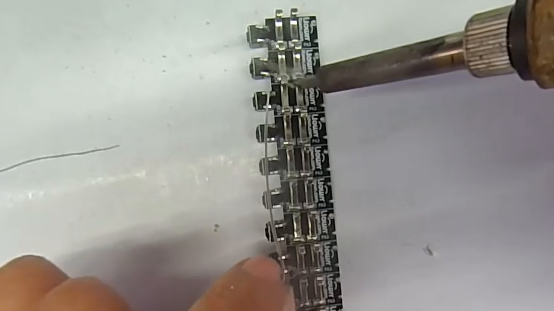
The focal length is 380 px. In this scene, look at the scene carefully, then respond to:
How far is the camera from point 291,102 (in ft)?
0.431

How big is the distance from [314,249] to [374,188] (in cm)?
3.0

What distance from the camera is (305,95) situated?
0.131 m

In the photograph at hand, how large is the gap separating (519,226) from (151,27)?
0.146 m

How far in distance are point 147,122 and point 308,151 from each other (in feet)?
0.189

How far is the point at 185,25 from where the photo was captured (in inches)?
5.43

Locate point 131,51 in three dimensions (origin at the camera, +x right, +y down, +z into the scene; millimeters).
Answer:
(-50, -36, 138)

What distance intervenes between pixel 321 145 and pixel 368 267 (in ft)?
0.150

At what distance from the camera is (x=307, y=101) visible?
0.131 m

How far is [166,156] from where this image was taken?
0.137 m

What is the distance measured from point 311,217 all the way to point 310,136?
0.092ft

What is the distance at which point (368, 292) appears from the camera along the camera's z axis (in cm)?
12.9

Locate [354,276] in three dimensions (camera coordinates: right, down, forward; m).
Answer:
(0.027, 0.042, 0.129)

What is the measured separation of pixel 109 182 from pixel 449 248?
122 mm

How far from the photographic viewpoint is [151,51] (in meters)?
0.138

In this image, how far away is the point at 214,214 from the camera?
0.135m

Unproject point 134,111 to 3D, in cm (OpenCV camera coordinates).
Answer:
(-5.0, -1.5, 13.8)

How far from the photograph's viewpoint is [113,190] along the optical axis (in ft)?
0.453
